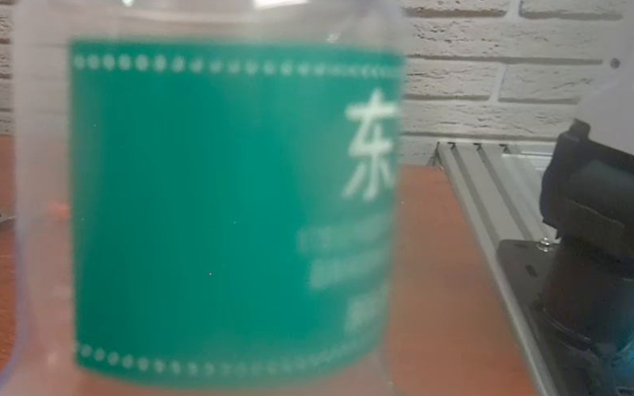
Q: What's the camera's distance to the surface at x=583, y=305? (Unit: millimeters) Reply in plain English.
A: 418 mm.
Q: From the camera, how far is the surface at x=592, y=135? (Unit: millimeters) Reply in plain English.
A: It's 374 mm away.
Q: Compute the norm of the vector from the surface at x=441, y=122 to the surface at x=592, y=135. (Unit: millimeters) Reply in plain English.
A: Approximately 333 mm.
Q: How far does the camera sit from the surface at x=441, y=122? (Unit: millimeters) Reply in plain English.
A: Estimated at 703 mm.
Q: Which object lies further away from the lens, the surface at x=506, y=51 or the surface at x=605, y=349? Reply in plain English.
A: Farther: the surface at x=506, y=51
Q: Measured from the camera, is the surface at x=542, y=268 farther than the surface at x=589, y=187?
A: Yes
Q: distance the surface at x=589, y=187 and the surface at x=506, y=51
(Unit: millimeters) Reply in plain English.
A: Approximately 325 mm.
